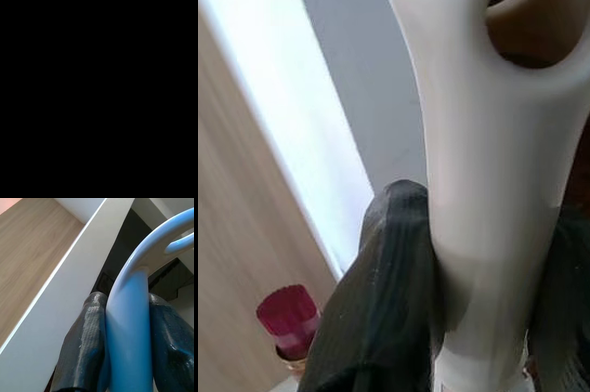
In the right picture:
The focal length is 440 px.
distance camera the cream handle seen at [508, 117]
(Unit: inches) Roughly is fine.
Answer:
2 inches
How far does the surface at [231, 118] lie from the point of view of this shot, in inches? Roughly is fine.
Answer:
30 inches
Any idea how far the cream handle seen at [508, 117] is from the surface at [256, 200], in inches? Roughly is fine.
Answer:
32 inches
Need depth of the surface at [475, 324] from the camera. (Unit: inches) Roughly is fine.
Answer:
3 inches
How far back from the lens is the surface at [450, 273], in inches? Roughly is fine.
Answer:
3 inches
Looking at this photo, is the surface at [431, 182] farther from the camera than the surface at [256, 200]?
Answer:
no
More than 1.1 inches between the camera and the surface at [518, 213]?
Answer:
yes
